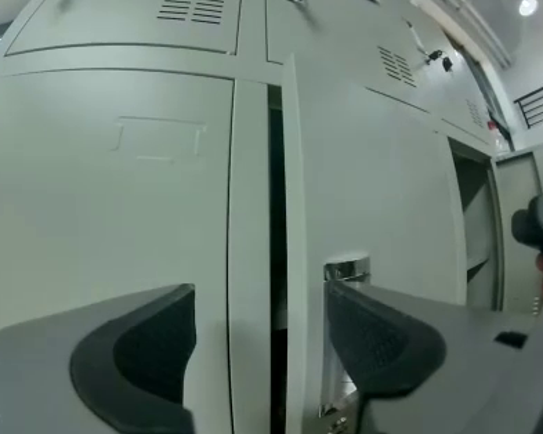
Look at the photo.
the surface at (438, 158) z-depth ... 23.9 centimeters.
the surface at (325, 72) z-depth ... 18.7 centimeters.
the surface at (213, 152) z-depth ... 14.5 centimeters.
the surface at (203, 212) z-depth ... 13.9 centimeters.
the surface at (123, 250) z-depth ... 12.0 centimeters.
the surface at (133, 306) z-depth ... 6.2 centimeters.
